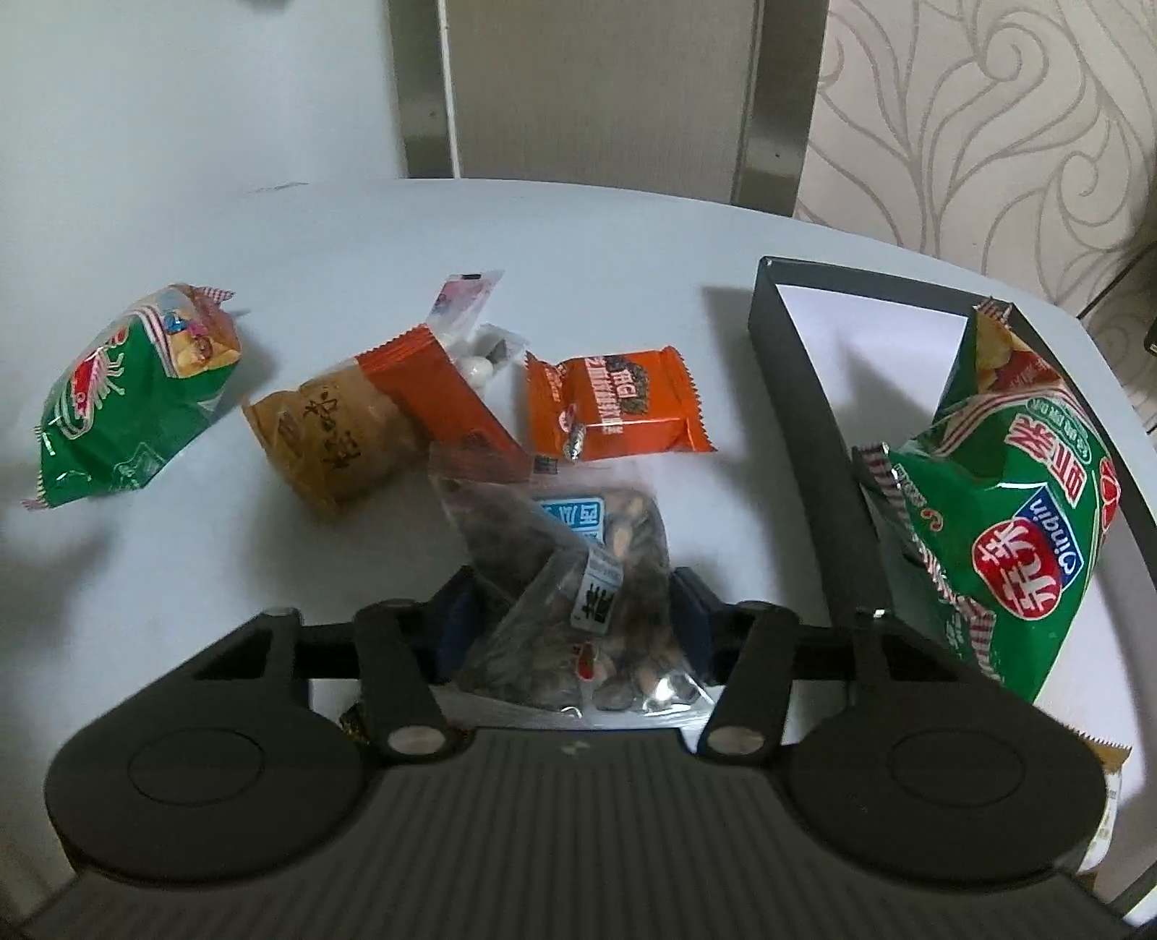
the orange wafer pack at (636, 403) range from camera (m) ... 0.196
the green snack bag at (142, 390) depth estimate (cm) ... 16.4
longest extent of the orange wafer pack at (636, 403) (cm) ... 6.4
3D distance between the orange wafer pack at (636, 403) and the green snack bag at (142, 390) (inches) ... 7.8
